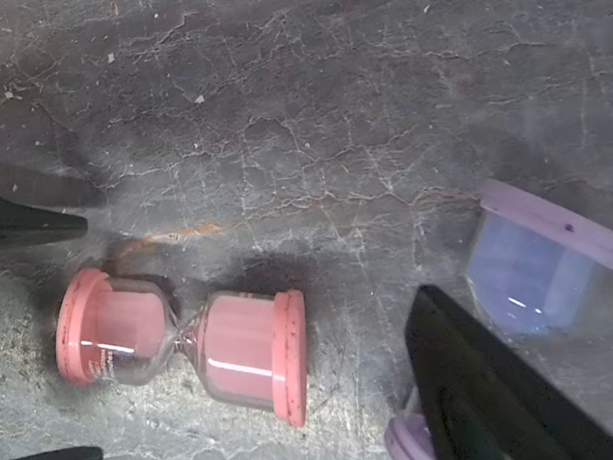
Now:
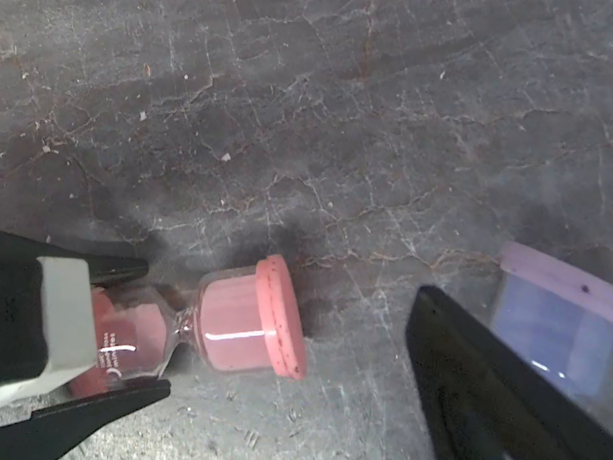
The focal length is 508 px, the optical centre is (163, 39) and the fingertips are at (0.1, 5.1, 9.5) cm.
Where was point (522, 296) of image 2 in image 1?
[502, 234]
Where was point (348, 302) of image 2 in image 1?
[324, 241]
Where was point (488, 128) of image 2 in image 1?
[472, 63]
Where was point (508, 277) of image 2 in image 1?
[488, 215]
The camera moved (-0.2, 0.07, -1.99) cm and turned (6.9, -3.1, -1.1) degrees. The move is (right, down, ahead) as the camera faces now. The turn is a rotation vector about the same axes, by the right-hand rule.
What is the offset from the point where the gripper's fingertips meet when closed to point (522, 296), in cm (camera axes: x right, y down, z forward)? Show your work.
In image 1: (502, 234)
Lens distortion: small
Without the rotation = (502, 234) rotated by (-6.9, 3.1, 1.1) degrees = (560, 325)
Parallax in x = 560 - 522 = 38 px
Pixels from centre = 560 - 163 = 397 px
Depth = (focal length * move right - pixels from centre * move ahead) / parallax = (508 * (-0.2) - 397 * (-1.99)) / 38 = (-101.6 - (-790.03)) / 38 = 688.43 / 38 = 18.1 cm
Right of the camera: about 12.9 cm
Down from the camera: about 8.6 cm
From the fingertips = (right, down, depth) - fingertips = (12.9, 8.6, 18.1) - (0.1, 5.1, 9.5) = (12.8, 3.5, 8.6) cm
Between the fingers? no
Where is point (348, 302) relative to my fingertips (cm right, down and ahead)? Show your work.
In image 1: (324, 241)
Lens distortion: small, but non-square pixels can throw off triangulation
Depth by eye: about 22.6 cm
Right of the camera: about 8.3 cm
Down from the camera: about 10.9 cm
From the fingertips = (right, down, depth) - fingertips = (8.3, 10.9, 22.6) - (0.1, 5.1, 9.5) = (8.2, 5.8, 13.1) cm
Between the fingers? no
